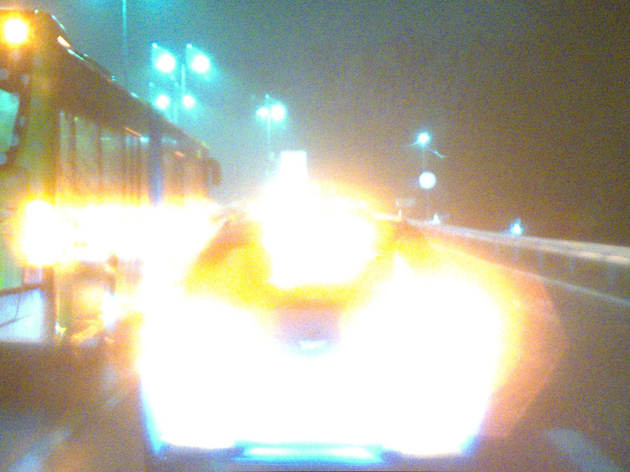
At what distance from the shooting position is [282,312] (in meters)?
6.26

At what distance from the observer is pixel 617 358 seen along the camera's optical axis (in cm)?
1397

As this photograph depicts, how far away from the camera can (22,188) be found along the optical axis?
10.5 m

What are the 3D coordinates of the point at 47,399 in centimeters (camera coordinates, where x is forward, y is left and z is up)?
(1071, 212, -128)

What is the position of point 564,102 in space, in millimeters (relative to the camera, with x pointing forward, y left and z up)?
(43687, -8094, 4317)

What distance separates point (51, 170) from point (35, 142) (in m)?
0.25

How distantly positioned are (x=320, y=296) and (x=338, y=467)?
80 cm

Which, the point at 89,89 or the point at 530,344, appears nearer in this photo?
the point at 89,89

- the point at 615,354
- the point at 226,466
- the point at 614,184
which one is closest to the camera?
the point at 226,466

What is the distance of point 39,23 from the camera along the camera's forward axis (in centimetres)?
1051

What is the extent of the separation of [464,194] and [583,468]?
59.4m

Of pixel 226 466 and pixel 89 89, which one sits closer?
pixel 226 466

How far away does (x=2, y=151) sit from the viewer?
10491mm

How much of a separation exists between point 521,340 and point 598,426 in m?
6.05

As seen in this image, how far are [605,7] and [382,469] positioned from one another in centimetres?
2816

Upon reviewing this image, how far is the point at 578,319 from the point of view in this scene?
19.5m

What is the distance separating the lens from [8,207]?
10.5 m

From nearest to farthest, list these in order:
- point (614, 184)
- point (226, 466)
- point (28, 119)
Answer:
point (226, 466) < point (28, 119) < point (614, 184)

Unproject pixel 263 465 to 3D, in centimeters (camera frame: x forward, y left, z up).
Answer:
(625, 24, -106)

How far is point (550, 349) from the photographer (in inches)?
584

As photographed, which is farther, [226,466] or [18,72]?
[18,72]

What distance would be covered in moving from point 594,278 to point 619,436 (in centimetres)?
2130

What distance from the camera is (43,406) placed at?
10.5 metres
